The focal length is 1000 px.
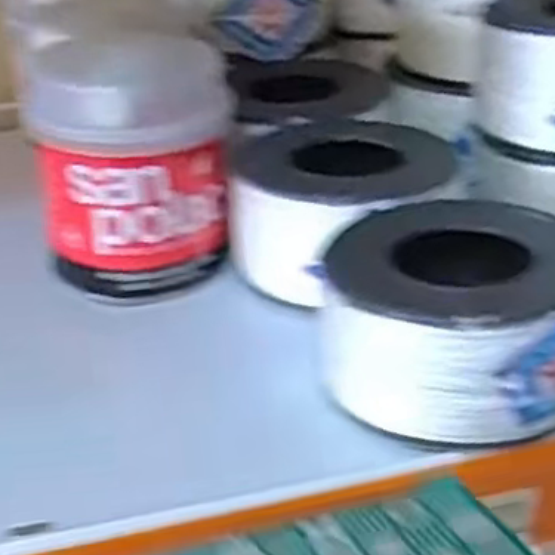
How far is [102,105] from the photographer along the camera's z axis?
1.125 ft

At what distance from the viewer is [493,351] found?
26.4cm

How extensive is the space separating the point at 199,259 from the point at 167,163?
4.1 cm

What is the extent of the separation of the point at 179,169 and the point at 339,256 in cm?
7.9

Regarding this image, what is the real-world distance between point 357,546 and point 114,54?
0.232 meters

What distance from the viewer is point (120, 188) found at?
354mm

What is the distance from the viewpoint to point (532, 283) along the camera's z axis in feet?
0.949

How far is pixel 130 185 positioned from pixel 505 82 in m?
0.141

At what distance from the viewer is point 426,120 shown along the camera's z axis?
1.479 ft

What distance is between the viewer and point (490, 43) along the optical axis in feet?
1.251

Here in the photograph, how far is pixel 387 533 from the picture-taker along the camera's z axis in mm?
169

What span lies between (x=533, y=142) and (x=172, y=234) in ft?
0.439

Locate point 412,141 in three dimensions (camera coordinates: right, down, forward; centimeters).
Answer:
(5.1, -5.1, 38.8)

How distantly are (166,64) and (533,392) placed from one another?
17.2cm

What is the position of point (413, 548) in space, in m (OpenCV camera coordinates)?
(0.023, 0.045, 0.164)

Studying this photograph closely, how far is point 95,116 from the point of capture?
34.4cm

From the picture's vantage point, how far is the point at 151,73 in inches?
13.81

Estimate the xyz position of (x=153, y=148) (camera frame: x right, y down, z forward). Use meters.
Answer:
(-0.043, -0.044, 0.352)
